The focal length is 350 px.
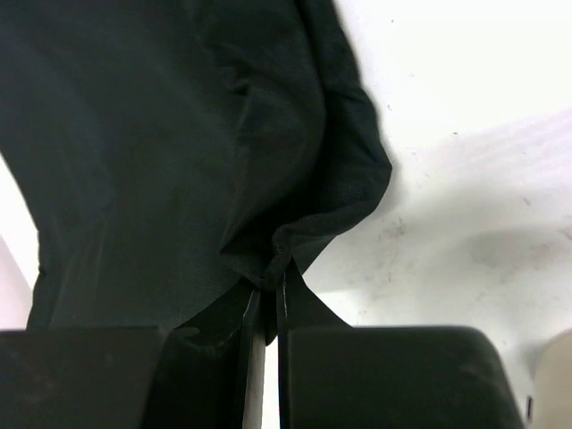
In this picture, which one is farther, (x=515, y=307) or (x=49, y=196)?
(x=49, y=196)

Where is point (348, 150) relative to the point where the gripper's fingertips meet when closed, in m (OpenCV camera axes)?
(0.032, -0.049, 0.010)

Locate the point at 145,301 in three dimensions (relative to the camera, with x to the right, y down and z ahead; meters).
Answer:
(-0.123, 0.073, 0.303)

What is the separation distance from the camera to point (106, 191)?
282 mm

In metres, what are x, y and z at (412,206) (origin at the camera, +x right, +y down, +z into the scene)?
(0.057, -0.005, 0.160)

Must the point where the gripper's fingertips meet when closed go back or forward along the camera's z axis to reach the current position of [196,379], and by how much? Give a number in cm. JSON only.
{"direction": "back", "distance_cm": 10.8}

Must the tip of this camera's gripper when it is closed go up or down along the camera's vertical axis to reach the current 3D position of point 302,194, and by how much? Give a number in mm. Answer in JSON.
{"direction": "up", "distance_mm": 30}

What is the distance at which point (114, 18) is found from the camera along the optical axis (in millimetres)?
200

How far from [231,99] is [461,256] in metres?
0.13

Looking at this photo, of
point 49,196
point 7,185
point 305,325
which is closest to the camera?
point 305,325

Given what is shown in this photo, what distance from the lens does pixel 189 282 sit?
261mm

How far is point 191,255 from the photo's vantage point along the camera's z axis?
246mm

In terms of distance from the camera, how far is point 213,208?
0.21m

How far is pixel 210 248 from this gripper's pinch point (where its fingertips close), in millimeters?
94

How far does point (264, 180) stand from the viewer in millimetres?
165

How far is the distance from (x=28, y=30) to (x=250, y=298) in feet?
0.97

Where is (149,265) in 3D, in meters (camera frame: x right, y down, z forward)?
(-0.110, 0.039, 0.281)

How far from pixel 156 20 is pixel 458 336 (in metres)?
0.21

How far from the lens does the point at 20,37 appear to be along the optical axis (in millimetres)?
271

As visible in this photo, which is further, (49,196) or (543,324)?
(49,196)

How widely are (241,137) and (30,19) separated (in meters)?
0.21

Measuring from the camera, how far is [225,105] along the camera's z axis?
17.9cm

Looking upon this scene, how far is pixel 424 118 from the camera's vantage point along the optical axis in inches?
5.68

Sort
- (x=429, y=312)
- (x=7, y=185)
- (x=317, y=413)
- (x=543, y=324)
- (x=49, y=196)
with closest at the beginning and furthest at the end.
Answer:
(x=317, y=413) → (x=543, y=324) → (x=429, y=312) → (x=49, y=196) → (x=7, y=185)

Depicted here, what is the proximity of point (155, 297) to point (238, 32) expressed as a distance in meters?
0.22

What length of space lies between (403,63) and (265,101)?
0.06m

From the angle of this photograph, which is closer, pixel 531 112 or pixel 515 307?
pixel 531 112
